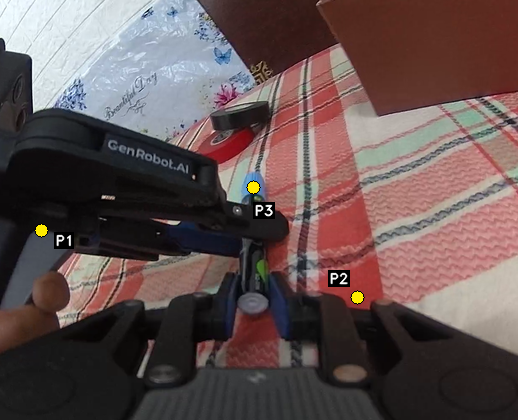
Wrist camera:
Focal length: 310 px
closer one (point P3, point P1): point P1
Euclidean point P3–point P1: 6in
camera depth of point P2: 5in
